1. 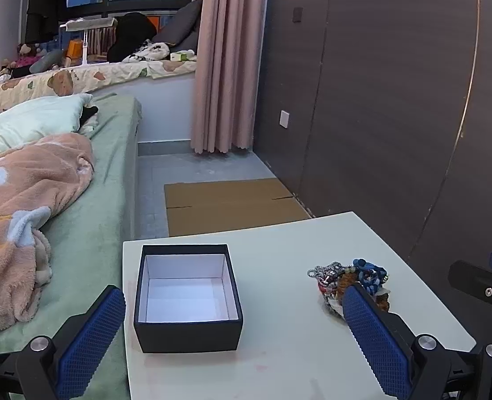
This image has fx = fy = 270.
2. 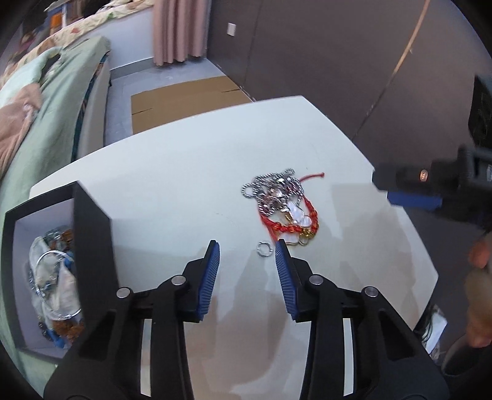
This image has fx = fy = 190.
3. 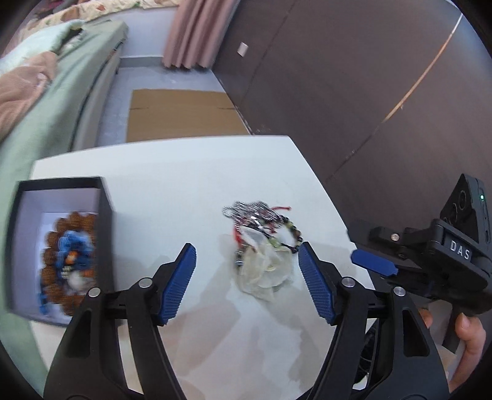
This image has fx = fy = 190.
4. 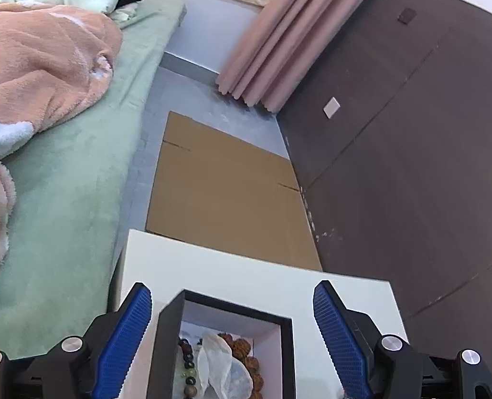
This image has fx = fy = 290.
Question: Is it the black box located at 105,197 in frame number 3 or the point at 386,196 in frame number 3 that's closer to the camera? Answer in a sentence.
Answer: The black box located at 105,197 in frame number 3 is nearer.

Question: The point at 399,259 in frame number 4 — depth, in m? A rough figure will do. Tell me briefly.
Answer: About 0.84 m.

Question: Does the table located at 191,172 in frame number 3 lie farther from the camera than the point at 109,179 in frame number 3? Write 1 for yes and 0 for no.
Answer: 1

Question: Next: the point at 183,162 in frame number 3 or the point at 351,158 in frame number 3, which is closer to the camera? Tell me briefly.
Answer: the point at 183,162 in frame number 3

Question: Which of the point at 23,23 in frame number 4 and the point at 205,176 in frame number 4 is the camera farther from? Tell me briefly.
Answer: Farther: the point at 205,176 in frame number 4

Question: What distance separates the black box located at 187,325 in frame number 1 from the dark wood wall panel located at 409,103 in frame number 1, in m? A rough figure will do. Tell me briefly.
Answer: Straight line: 0.88 m.

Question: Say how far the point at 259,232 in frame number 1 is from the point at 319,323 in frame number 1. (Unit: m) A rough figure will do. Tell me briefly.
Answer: Estimated: 0.20 m.

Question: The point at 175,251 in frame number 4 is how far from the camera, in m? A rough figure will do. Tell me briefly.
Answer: Estimated at 0.30 m.

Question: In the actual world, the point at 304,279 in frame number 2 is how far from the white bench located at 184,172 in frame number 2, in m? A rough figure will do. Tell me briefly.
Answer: approx 0.14 m

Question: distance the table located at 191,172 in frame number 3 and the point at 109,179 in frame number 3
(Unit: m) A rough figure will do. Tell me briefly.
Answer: Approximately 0.10 m.

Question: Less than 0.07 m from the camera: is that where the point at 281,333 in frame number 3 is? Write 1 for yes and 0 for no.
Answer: 0

